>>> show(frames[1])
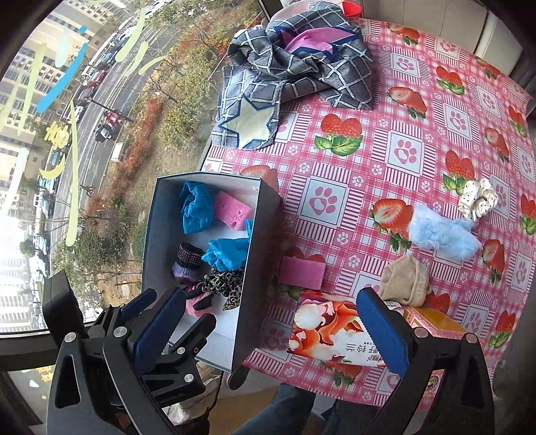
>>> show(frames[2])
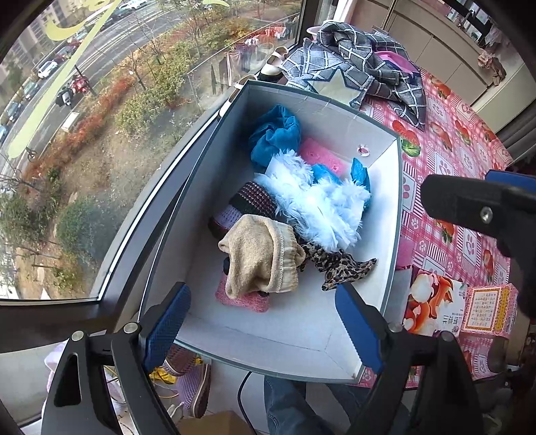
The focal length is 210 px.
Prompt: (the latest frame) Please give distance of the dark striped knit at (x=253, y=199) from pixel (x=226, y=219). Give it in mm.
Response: 35

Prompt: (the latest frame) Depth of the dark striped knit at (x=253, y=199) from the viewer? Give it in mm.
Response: 216

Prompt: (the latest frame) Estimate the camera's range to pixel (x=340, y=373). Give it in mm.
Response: 145

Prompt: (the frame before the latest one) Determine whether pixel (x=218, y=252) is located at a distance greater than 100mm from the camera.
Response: yes

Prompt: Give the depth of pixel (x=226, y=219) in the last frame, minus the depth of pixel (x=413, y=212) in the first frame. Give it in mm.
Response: -53

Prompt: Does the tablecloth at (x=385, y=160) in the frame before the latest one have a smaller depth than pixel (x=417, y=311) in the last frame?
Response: no

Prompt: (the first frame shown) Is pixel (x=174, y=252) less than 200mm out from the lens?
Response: no

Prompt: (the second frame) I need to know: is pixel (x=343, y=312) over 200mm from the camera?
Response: no

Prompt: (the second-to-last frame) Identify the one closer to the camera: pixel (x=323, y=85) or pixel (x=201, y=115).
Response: pixel (x=323, y=85)

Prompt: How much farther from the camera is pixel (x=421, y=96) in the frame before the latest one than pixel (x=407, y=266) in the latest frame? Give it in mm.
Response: 40

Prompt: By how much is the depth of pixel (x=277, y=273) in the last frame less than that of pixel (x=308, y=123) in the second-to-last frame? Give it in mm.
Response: 166

